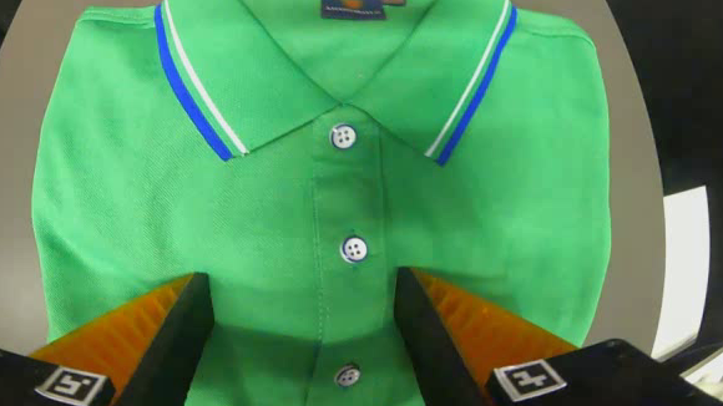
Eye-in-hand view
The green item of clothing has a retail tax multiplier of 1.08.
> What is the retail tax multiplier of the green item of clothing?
The retail tax multiplier of the green item of clothing is 1.08.
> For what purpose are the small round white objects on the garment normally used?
Fastening the garment
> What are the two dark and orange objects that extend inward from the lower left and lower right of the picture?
Gripper fingers
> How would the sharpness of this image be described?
Slightly soft and blurry
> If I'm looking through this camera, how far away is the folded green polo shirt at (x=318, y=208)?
150 mm
